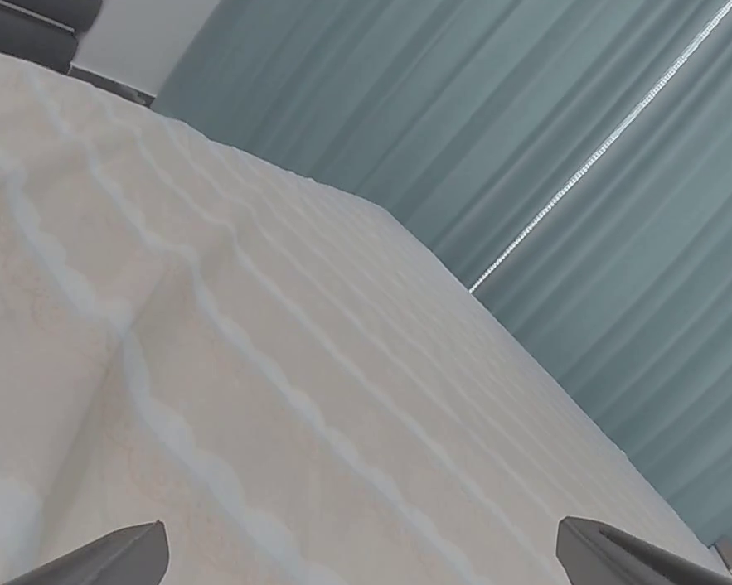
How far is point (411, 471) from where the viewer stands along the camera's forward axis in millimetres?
241

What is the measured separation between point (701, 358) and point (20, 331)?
155.2 centimetres

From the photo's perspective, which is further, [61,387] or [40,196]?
[40,196]

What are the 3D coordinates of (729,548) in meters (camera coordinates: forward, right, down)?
(1.054, 1.269, 0.866)

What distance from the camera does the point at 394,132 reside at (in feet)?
4.766

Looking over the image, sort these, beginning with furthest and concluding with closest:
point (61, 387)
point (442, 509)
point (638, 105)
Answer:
point (638, 105), point (442, 509), point (61, 387)

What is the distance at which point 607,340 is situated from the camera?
4.017ft

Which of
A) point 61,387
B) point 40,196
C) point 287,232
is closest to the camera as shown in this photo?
point 61,387

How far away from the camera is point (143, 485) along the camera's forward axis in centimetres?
12.2

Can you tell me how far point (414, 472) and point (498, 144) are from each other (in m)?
1.299

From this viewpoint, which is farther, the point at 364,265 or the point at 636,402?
the point at 636,402

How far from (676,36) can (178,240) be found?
1.606 m

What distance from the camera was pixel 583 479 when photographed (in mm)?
503

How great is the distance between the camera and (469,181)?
1.363 m

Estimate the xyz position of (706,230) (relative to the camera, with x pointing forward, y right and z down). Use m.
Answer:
(1.108, 1.044, -0.204)

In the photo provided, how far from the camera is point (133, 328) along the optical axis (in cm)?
17.3

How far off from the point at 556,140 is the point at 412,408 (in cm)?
124.9

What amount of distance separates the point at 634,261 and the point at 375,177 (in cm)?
88.8

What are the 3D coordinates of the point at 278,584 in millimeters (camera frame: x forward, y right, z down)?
(126, -30, 100)

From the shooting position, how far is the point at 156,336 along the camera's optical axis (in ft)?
0.593

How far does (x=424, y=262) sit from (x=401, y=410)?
2.287 feet

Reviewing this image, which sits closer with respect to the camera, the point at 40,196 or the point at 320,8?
the point at 40,196

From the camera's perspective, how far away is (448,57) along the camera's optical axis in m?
1.380
